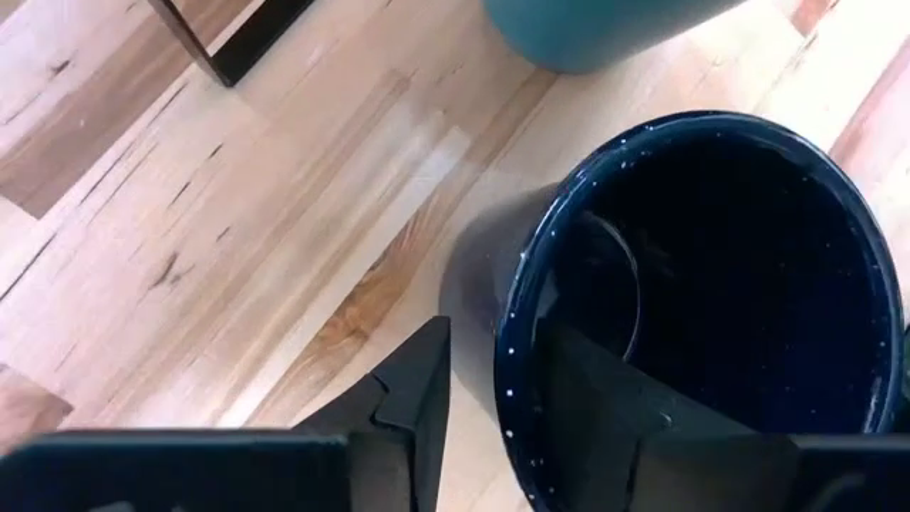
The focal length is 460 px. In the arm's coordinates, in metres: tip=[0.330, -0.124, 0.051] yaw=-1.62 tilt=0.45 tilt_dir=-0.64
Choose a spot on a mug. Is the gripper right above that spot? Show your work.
Mug: at (597, 391)
Spot straight below the gripper: (436, 311)
Gap right in the picture ≈ 0.000 m
Gap up in the picture ≈ -0.002 m
Picture right, in the arm's axes = (cos(yaw), sin(yaw)) = (cos(-1.62), sin(-1.62)) = (-0.049, -0.999)
Picture up, in the arm's axes = (-sin(yaw), cos(yaw)) = (0.999, -0.049)
Move = gap right * picture right + gap up * picture up = 0.000 * (-0.049, -0.999) + (-0.002) * (0.999, -0.049) = (-0.002, 0.000) m
New position = tip + move = (0.330, -0.124) + (-0.002, 0.000) = (0.328, -0.124) m
Length of the move = sqrt((-0.002)^2 + 0.000^2) = 0.002 m
Lined up (within 0.02 m)? 0.002 < 0.02, so yes
